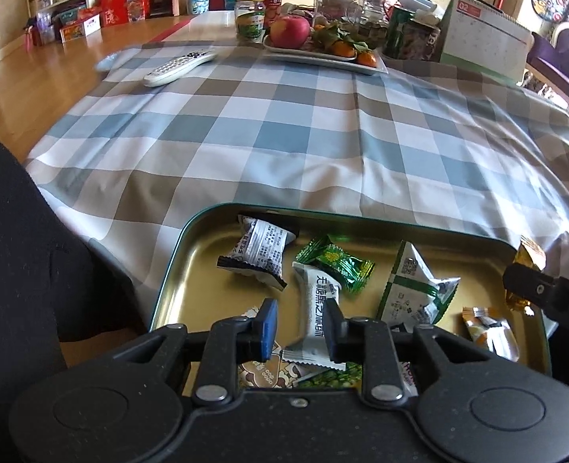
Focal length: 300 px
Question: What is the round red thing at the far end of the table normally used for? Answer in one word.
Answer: Eating

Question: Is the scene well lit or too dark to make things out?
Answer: Well lit

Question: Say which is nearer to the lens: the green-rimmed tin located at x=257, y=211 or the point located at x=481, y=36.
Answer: green-rimmed tin

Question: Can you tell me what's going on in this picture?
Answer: A black gripper is held over a gold-coloured tray of small wrapped packets on a table with a checked cloth, with fruit and other items at the far end.

